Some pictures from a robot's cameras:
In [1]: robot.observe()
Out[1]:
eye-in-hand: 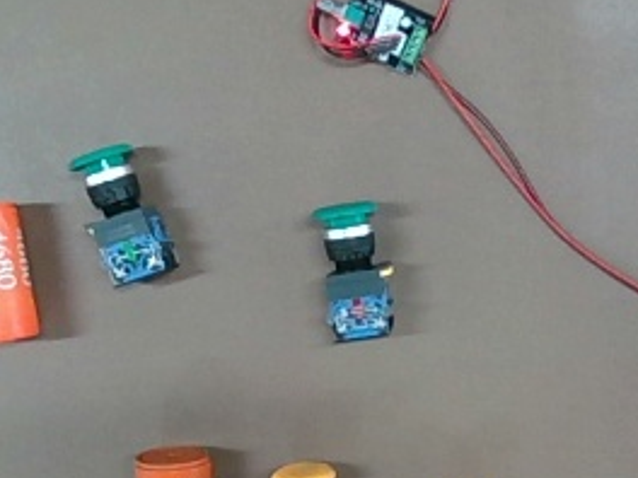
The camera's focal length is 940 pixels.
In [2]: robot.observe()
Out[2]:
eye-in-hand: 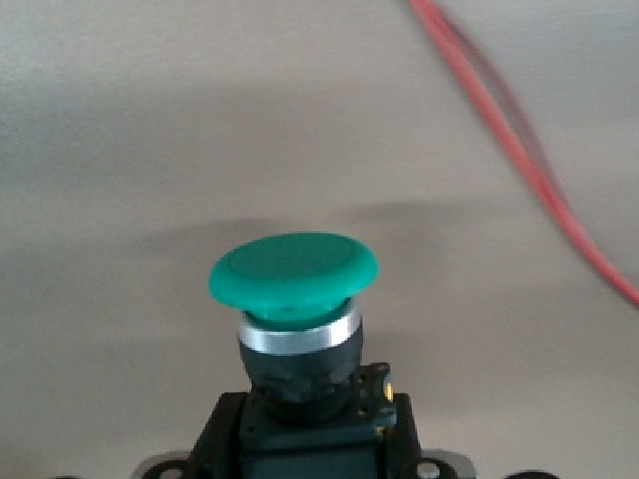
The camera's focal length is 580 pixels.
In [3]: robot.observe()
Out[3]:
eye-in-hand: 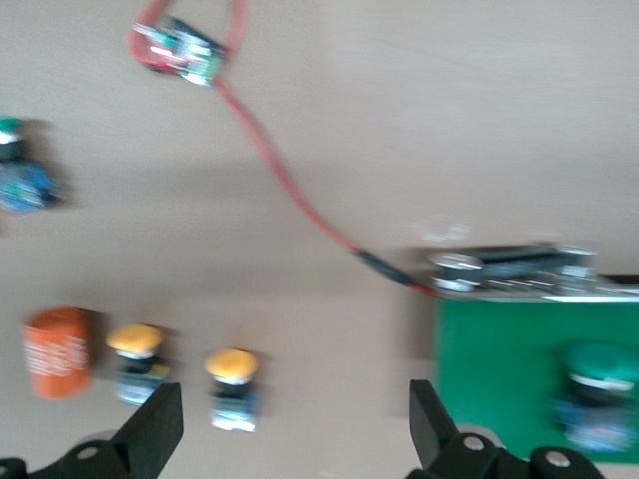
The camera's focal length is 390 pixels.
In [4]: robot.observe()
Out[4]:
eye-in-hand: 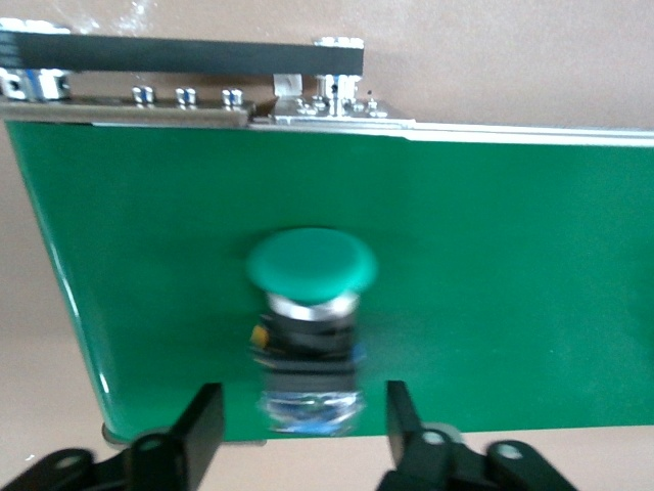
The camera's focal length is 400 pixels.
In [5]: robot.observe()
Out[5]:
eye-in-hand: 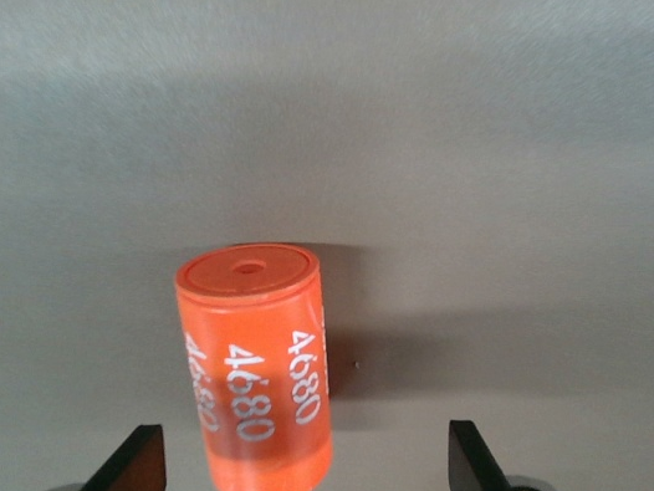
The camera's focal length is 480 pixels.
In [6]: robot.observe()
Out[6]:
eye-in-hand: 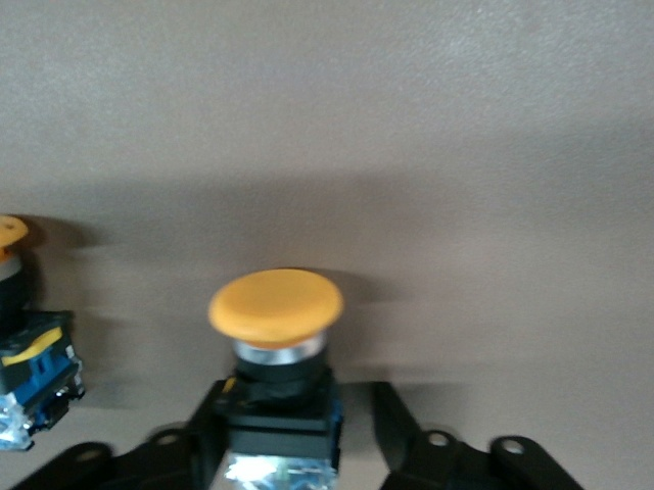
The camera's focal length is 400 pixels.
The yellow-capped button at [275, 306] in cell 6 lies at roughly 11.3 centimetres from the camera.
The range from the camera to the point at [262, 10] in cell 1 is 57.3 centimetres.
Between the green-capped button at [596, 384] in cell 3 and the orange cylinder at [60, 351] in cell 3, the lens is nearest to the green-capped button.
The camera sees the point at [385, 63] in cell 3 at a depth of 30.6 centimetres.
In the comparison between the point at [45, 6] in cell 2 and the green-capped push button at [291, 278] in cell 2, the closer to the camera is the green-capped push button at [291, 278] in cell 2.
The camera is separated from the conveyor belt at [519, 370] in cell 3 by 30.1 centimetres.
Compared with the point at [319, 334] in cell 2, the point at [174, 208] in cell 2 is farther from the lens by 6.0 centimetres.
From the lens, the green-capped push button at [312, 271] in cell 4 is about 14.0 centimetres away.
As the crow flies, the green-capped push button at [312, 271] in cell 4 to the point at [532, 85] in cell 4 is 15.1 centimetres.
